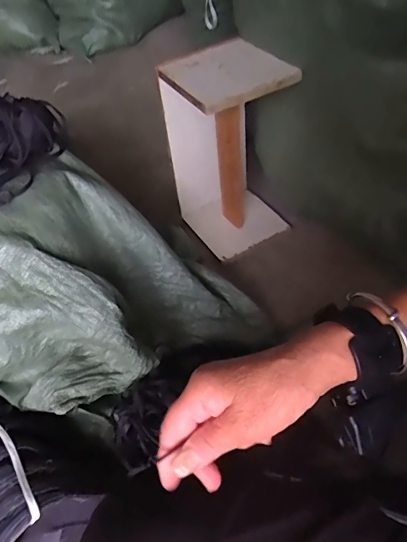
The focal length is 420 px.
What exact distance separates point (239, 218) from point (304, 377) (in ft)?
2.77

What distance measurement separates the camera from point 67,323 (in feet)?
2.09

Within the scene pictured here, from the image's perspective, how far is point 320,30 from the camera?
69.0cm

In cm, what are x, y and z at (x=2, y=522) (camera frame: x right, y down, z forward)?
(-26.4, 33.2, 55.7)

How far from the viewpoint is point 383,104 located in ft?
2.39

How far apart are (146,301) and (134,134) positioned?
888 mm

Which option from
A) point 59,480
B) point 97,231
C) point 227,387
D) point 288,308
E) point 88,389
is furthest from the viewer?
point 288,308

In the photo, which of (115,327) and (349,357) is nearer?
(349,357)

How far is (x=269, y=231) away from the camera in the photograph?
3.669ft

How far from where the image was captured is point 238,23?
900 mm

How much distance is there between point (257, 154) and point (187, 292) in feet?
1.41

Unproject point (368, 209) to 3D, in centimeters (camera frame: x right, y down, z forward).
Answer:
(37.1, -13.8, 95.0)

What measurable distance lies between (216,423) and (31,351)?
49.1 centimetres

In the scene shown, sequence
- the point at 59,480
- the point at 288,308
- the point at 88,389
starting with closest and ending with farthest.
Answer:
the point at 59,480
the point at 88,389
the point at 288,308

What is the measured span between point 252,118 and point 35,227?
1.931 feet

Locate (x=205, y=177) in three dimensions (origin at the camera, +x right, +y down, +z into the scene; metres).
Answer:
(0.006, -0.228, 1.024)

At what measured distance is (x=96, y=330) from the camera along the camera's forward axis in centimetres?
64.6

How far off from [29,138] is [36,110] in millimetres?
49

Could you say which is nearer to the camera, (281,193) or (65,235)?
(65,235)

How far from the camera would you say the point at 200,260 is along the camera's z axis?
104.7cm

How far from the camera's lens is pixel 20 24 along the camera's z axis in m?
1.91

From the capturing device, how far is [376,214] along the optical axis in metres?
0.94

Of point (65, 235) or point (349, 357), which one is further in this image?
point (65, 235)
